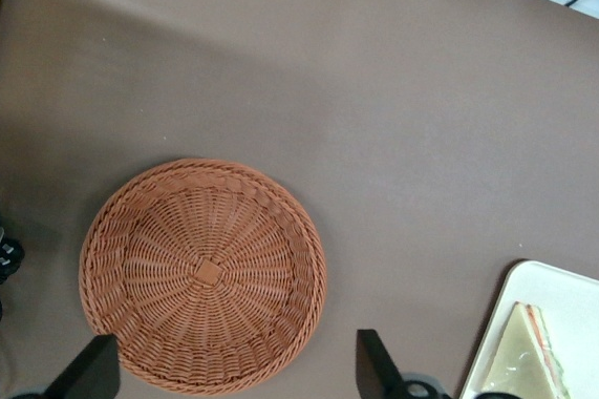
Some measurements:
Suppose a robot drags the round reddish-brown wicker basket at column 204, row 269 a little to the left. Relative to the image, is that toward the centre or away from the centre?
Away from the centre.
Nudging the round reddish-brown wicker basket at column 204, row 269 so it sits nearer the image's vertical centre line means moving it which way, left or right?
Right.
